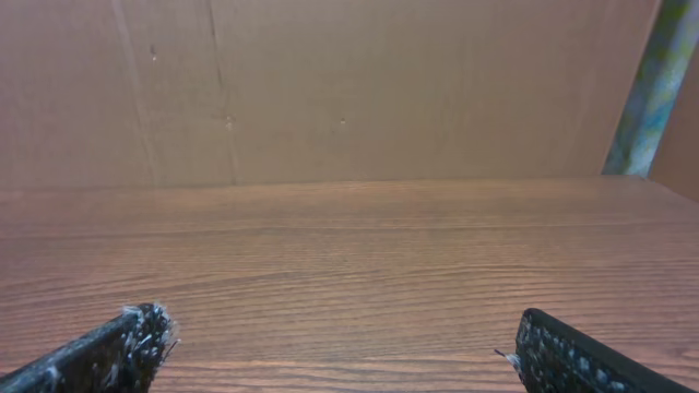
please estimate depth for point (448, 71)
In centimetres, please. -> 56.9 centimeters.
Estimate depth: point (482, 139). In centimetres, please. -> 61.6 centimeters.
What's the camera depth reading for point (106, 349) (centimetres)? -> 7.0 centimeters.
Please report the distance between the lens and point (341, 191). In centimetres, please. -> 60.2 centimeters.
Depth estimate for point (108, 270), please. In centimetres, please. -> 41.6 centimeters.
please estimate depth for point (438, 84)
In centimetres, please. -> 57.7 centimeters.
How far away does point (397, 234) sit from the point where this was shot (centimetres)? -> 47.8 centimeters.
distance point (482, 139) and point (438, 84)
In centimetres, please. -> 12.6 centimeters.
